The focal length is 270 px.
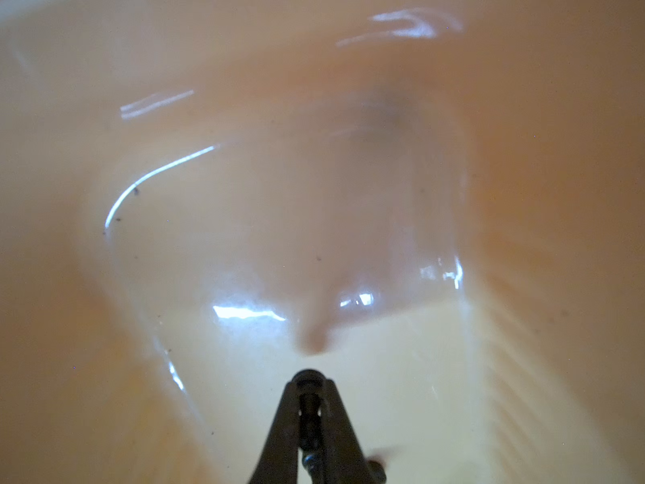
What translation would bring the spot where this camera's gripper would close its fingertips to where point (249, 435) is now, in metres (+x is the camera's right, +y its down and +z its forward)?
(-0.030, 0.040, 0.039)

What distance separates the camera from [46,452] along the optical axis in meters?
0.074

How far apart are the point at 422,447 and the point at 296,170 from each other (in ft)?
0.467

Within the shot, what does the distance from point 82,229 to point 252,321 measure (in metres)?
0.069

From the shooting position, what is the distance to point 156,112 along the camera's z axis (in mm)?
86

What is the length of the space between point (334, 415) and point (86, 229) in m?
0.101

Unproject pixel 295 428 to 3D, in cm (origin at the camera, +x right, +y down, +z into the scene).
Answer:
(-0.7, 4.5, 7.0)

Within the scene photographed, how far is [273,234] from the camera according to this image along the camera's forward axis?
9.9 cm

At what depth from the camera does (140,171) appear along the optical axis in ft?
0.293

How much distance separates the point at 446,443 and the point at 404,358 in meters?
0.057

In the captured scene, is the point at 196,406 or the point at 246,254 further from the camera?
the point at 196,406

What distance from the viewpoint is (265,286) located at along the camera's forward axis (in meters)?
0.106

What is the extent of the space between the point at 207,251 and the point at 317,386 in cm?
6.0

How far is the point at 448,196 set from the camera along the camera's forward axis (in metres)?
0.098

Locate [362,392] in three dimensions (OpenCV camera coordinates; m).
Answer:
(0.018, 0.065, 0.127)

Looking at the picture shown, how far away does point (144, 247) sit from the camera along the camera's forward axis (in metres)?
0.098

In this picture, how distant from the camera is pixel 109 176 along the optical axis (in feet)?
0.297

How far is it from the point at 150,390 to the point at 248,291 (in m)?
0.060

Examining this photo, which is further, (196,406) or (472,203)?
(196,406)

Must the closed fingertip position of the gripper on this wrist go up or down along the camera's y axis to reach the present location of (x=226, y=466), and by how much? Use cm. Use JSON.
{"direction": "down", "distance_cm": 6.0}

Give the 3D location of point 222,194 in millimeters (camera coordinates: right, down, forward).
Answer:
(-35, -16, 94)

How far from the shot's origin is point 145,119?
86mm

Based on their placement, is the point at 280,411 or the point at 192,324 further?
the point at 192,324

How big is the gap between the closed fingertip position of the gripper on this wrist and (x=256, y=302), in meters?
0.037

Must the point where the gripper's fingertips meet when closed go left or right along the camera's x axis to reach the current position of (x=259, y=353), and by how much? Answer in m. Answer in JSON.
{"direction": "left", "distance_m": 0.021}
